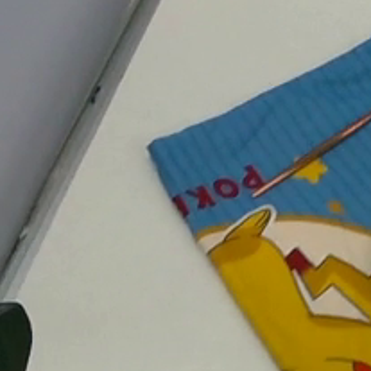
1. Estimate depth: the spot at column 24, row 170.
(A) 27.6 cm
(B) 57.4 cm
B
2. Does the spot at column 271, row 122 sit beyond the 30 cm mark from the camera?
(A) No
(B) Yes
B
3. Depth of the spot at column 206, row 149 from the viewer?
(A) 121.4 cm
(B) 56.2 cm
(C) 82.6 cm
B
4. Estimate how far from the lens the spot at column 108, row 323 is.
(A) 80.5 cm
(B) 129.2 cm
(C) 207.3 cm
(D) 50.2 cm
D
